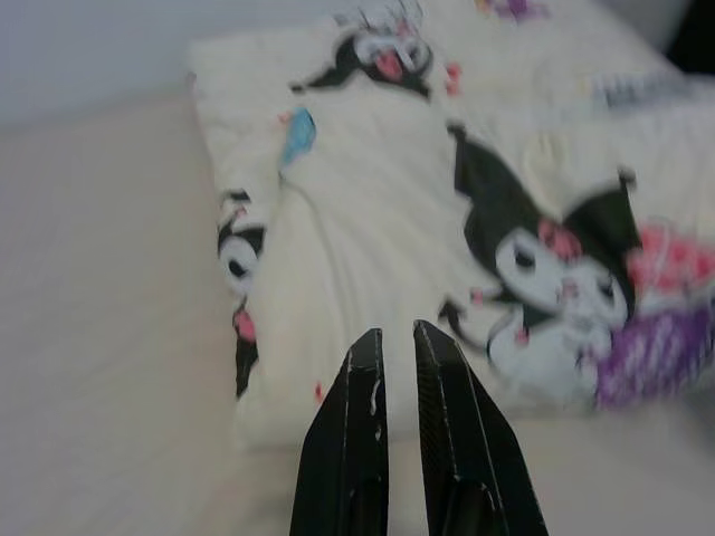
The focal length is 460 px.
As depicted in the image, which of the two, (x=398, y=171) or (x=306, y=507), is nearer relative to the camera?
(x=306, y=507)

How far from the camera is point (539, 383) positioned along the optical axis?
1.053ft

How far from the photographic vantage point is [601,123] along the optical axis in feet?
1.48

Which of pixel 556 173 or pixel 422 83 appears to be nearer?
pixel 556 173

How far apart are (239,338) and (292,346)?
0.10 metres

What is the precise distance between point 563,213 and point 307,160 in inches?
9.06

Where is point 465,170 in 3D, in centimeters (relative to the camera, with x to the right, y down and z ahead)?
(9.1, -8.6, 39.8)

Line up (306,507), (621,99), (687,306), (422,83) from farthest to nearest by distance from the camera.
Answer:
(422,83)
(621,99)
(687,306)
(306,507)

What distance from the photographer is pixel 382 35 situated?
664 mm

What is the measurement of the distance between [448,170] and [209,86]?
0.40 meters

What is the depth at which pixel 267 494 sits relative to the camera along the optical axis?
0.34 m

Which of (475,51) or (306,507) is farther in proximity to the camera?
(475,51)

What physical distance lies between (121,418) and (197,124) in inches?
17.18

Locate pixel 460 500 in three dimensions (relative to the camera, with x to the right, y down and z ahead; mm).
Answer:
(15, 35, 68)

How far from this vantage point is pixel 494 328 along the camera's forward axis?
1.059 feet

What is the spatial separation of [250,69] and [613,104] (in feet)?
1.52

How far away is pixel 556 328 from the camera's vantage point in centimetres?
32.3

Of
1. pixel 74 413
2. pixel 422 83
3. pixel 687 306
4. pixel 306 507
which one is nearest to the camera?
pixel 306 507

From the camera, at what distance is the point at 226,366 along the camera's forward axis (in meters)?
0.41

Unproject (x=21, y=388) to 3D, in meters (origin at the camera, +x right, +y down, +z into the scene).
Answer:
(-0.307, 0.108, 0.411)

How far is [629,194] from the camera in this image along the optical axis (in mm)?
393

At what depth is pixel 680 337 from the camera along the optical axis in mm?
328

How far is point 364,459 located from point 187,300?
16.85 inches
